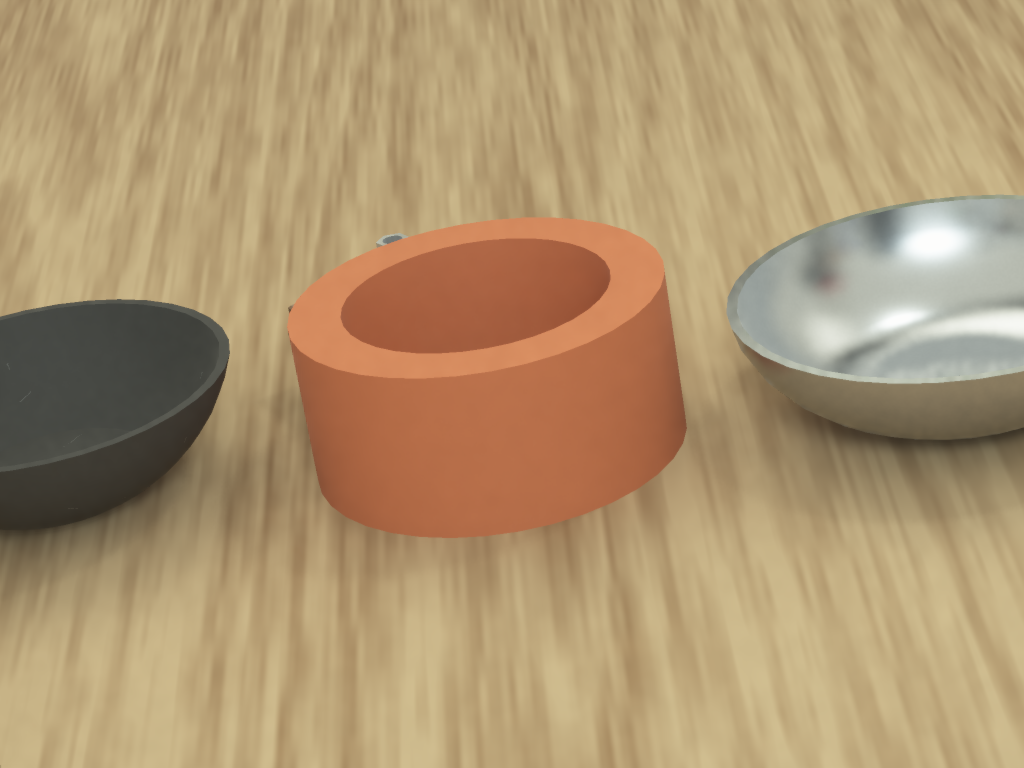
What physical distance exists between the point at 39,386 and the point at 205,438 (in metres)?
0.06

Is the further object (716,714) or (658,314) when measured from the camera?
(658,314)

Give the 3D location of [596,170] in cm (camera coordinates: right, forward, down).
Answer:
(2.9, 104.8, -7.4)

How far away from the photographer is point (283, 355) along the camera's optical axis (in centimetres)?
94.6

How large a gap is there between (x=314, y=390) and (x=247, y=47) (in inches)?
16.92

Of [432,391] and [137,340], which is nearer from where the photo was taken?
[432,391]

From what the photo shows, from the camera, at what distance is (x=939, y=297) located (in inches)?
34.90

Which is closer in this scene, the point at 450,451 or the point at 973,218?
the point at 450,451

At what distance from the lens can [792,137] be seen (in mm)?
1048

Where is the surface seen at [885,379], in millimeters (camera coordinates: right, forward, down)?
(97, 789, -1)

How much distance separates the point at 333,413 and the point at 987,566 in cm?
18.2

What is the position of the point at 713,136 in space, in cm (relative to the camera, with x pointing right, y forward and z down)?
(7.0, 106.0, -8.6)

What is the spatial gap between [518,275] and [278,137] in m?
0.27

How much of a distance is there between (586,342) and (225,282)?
0.23 m

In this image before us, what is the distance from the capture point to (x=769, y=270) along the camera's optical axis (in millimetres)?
871

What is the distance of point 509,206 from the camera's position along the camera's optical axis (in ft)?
3.38

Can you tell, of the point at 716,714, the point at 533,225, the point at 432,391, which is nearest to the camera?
the point at 716,714

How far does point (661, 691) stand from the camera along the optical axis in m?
0.73

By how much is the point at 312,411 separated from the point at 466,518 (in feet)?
0.18

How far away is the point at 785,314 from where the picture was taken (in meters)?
0.87

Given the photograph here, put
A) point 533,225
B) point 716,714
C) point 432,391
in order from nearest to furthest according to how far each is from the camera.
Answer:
point 716,714 → point 432,391 → point 533,225

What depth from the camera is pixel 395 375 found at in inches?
31.61

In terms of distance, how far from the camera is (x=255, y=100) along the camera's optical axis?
1.17 metres
